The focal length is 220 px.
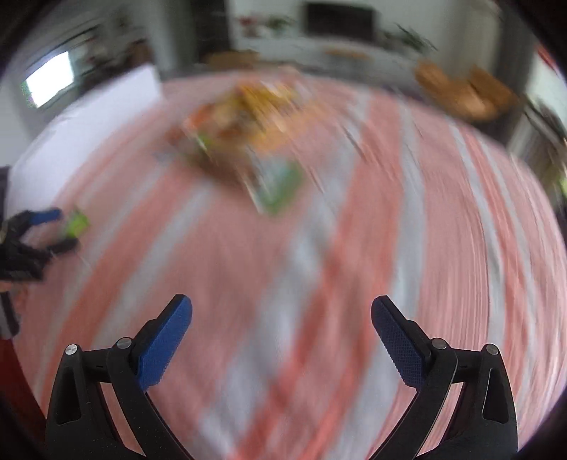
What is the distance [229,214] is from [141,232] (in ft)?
0.28

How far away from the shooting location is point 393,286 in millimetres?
133

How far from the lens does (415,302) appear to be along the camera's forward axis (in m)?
0.12

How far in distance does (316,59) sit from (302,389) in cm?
287.2

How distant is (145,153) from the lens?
0.24 m

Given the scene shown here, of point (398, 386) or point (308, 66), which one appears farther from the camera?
point (308, 66)

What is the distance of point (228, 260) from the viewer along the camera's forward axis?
15.1cm

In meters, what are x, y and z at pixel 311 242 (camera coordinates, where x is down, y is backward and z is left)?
(0.006, -0.156, -0.022)

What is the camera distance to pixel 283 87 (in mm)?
241

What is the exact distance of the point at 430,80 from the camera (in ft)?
3.46

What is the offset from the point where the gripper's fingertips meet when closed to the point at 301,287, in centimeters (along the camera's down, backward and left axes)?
(-0.2, -0.8, -1.2)

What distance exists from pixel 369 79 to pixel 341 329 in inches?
107.05

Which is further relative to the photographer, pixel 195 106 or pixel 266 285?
pixel 195 106

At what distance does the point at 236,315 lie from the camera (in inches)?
5.05

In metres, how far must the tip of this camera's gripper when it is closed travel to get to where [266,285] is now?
0.01

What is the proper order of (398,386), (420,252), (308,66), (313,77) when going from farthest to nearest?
(308,66)
(313,77)
(420,252)
(398,386)

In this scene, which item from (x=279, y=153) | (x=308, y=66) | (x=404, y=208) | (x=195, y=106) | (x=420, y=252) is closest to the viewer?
(x=420, y=252)

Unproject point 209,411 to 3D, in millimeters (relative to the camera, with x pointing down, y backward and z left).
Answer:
(104, -91, 42)

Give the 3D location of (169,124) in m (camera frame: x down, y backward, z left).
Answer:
(-0.175, -0.284, 0.177)

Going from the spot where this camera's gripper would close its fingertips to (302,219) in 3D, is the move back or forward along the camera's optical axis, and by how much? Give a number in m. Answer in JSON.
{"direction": "forward", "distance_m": 0.039}

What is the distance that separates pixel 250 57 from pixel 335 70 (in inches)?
40.88

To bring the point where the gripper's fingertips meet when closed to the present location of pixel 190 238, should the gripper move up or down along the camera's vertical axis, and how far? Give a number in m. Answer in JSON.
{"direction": "up", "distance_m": 0.033}

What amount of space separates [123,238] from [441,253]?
28.0 centimetres

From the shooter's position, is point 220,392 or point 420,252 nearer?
point 220,392

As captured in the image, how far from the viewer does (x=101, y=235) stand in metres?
0.17

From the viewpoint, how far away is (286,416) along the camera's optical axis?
0.299ft
